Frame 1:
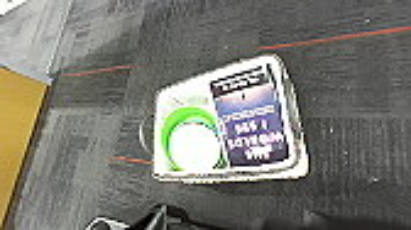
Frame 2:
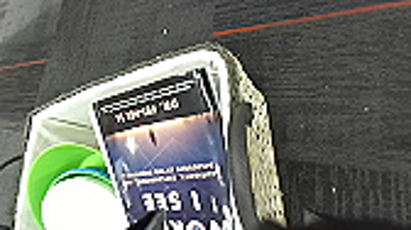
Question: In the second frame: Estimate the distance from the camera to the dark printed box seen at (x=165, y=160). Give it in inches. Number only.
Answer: 9.5

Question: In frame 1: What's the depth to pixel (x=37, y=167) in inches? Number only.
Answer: 47.6

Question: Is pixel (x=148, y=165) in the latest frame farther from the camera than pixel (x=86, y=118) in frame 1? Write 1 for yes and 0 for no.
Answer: 0

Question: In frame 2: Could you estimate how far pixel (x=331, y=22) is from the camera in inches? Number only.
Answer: 14.0

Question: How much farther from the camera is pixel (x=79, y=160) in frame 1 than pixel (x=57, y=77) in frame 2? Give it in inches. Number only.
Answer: 14.5

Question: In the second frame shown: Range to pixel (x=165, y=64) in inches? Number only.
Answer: 10.7

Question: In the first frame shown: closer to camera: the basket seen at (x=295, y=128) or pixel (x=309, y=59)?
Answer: basket seen at (x=295, y=128)

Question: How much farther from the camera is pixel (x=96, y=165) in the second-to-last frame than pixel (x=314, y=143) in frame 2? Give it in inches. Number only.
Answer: 25.9

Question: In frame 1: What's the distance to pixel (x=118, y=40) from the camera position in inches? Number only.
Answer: 46.2

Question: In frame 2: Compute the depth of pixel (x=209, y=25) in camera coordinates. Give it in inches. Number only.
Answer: 18.3

